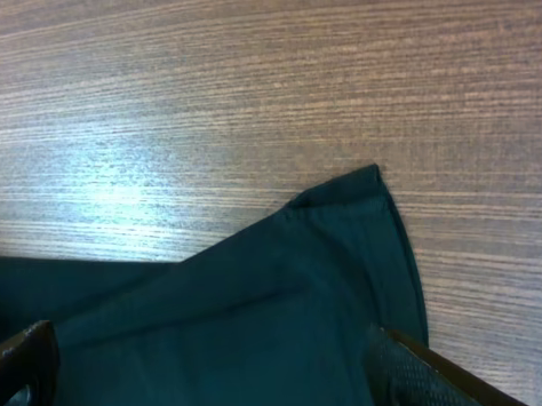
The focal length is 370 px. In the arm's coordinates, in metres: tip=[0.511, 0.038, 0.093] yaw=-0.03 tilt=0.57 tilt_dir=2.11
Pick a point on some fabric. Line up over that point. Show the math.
Fabric: at (224, 331)
Where the gripper would land: (283, 281)
Error right in the image: about -0.032 m
Error up in the image: about -0.028 m
Image right, in the arm's axes = (cos(yaw), sin(yaw)) = (cos(-0.03), sin(-0.03)) = (1.000, -0.030)
Image up, in the arm's axes = (-sin(yaw), cos(yaw)) = (0.030, 1.000)
Move = error right * image right + error up * image up = -0.032 * (1.000, -0.030) + (-0.028) * (0.030, 1.000) = (-0.033, -0.027) m
Target = tip + move = (0.511, 0.038) + (-0.033, -0.027) = (0.478, 0.011) m
Length of the move = sqrt((-0.033)^2 + (-0.027)^2) = 0.043 m
Lined up already (within 0.02 m)? 0.043 >= 0.02, so no
